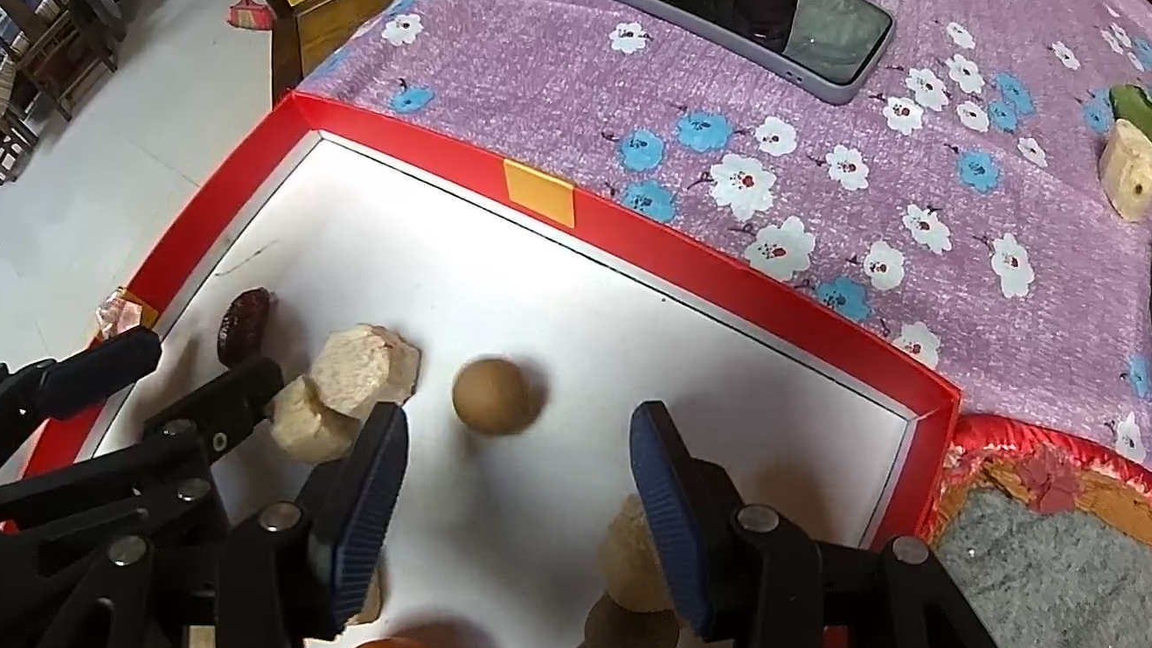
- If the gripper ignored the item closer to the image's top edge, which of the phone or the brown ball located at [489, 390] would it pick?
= the brown ball
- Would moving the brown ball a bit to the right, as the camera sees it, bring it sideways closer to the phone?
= yes
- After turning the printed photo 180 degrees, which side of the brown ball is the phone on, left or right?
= left
